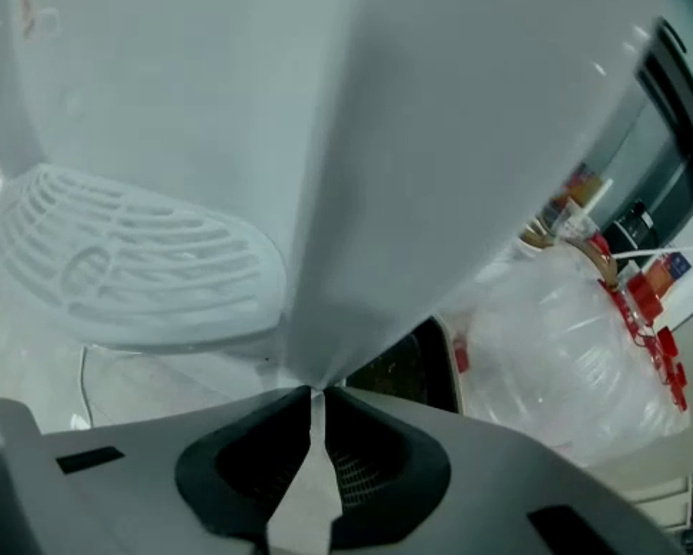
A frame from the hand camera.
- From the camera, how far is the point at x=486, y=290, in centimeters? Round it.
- around 35 cm
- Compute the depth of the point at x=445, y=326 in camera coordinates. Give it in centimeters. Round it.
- around 38 cm
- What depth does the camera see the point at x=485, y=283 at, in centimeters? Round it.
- around 36 cm
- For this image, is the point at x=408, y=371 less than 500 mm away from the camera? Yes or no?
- yes
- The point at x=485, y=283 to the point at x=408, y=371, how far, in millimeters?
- around 211 mm
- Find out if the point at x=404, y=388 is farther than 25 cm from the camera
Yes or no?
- yes
